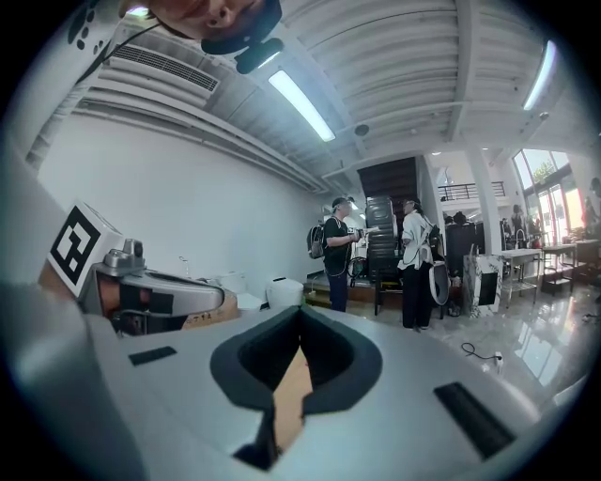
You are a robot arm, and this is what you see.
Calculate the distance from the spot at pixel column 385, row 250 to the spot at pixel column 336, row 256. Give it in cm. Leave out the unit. 143.0
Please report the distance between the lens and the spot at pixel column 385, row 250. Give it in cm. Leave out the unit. 230.7
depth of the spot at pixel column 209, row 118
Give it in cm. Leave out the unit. 113.5
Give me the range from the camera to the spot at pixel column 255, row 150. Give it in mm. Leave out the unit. 1874
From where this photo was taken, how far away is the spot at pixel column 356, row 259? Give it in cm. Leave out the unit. 316.7
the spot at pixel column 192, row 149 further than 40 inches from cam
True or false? true
